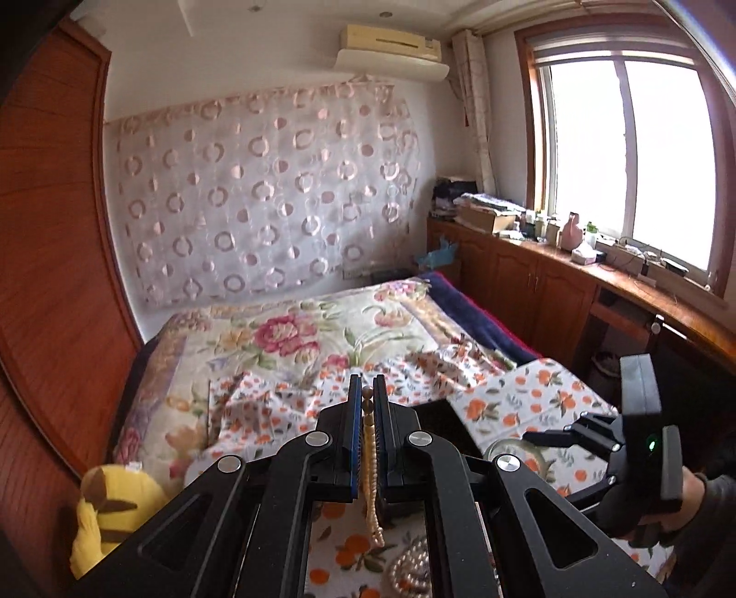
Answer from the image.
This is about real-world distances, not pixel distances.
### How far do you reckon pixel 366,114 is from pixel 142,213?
1.77 m.

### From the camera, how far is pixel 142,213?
1.42 m.

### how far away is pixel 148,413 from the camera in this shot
0.61 m.

